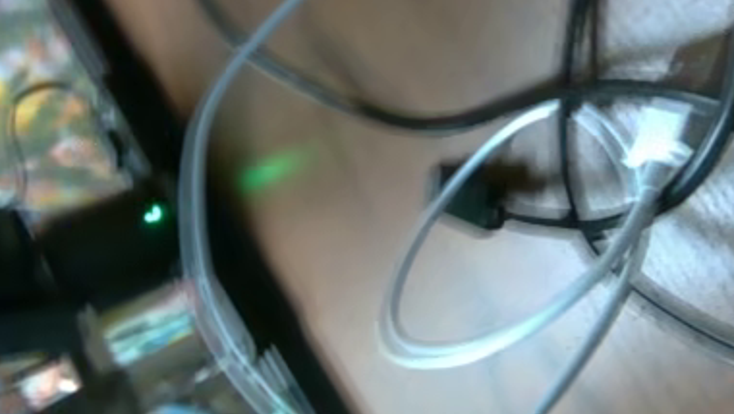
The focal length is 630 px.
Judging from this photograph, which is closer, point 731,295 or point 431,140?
point 731,295

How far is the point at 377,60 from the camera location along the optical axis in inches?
8.37

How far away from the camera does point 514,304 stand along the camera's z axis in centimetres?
20.2

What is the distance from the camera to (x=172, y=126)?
0.41 meters

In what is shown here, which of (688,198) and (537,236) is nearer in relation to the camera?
(688,198)

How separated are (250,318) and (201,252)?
50 mm

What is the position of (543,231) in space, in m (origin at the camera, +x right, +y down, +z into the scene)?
(0.051, 0.007, 0.177)

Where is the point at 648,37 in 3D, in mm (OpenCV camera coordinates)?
(60, -36, 128)

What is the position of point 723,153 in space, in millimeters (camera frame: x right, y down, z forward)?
(74, -11, 123)

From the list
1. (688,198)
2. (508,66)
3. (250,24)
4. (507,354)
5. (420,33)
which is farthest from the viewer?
(250,24)

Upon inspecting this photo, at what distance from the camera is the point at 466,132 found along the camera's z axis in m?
0.19

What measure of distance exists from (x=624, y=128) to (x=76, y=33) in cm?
40.3

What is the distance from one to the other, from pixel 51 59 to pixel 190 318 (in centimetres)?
88.5

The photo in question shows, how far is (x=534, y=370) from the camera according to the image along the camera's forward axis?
0.21m

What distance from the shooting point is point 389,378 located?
304 millimetres

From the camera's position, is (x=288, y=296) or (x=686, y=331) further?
(x=288, y=296)

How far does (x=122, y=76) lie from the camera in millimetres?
413

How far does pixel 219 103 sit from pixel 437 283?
0.572 ft

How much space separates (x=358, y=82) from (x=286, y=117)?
6.7cm

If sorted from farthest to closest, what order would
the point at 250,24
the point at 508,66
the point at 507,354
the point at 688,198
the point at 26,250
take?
the point at 26,250 > the point at 250,24 > the point at 507,354 > the point at 508,66 > the point at 688,198

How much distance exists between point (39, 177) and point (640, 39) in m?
1.46

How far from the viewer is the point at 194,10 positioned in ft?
1.06

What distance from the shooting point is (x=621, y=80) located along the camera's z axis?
138 millimetres
